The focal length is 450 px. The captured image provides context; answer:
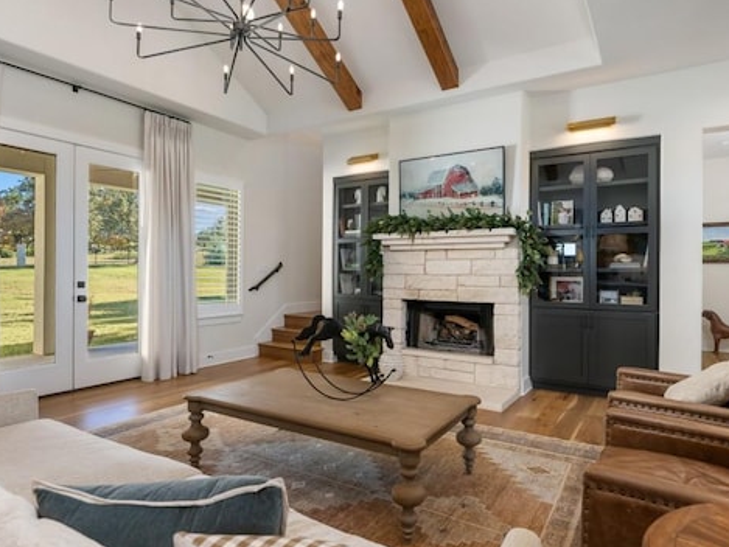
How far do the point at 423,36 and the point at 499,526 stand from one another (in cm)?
389

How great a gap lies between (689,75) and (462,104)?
81.4 inches

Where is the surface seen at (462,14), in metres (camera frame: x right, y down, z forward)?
(0.90, -2.35, 4.01)

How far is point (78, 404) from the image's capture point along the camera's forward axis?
4151 mm

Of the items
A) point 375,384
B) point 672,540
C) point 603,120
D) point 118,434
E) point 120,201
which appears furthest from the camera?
point 120,201

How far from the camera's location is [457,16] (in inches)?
159

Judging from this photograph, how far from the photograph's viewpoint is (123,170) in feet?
16.3

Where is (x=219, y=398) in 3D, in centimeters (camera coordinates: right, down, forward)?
(-82, 72, 267)

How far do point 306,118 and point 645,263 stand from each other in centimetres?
413

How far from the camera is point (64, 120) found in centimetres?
450

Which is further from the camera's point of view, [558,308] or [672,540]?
[558,308]

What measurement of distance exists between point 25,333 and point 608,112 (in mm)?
5839

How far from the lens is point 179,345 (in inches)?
206

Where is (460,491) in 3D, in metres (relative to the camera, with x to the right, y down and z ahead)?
(0.53, 1.19, 2.40)

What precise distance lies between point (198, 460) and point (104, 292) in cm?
279

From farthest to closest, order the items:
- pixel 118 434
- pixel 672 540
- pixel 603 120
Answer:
pixel 603 120 → pixel 118 434 → pixel 672 540

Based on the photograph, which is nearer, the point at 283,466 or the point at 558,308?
the point at 283,466

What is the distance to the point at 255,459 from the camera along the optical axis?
9.56 feet

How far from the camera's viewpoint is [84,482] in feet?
5.56

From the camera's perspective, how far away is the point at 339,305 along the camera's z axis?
595 cm

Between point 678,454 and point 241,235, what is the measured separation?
213 inches

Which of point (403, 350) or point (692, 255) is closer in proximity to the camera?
point (692, 255)

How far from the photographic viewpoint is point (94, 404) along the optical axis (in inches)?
163
